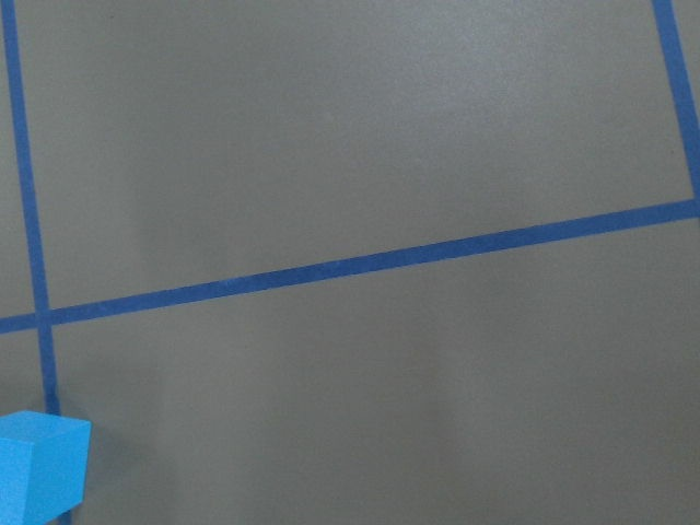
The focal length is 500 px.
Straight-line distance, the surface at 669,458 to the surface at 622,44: 22.7 centimeters.
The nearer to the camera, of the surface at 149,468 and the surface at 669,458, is the surface at 669,458.
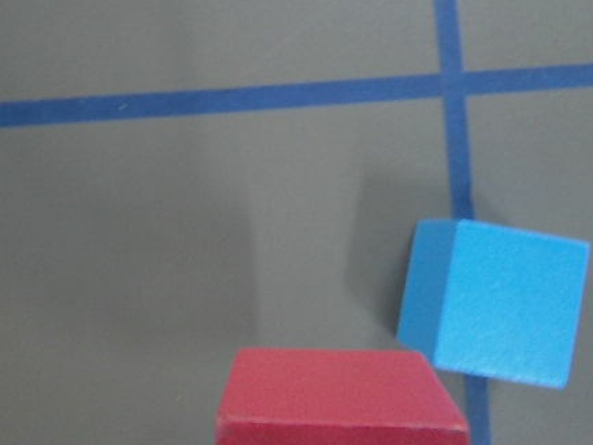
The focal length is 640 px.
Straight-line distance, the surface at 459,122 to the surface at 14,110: 18.3 centimeters.
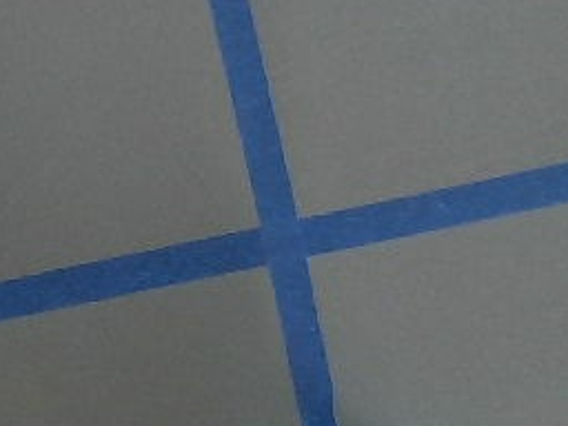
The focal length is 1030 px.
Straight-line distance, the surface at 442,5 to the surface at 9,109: 11.4 centimeters.
